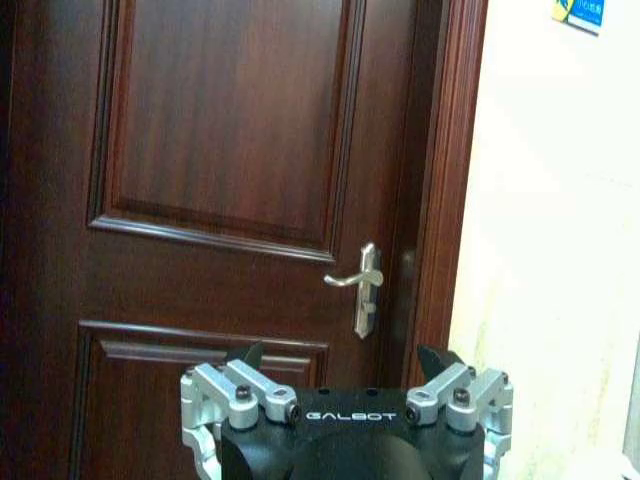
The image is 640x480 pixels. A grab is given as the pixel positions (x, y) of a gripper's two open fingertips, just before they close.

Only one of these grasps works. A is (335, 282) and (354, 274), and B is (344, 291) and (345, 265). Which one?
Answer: B

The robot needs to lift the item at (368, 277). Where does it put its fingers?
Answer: [[349, 288], [350, 263]]

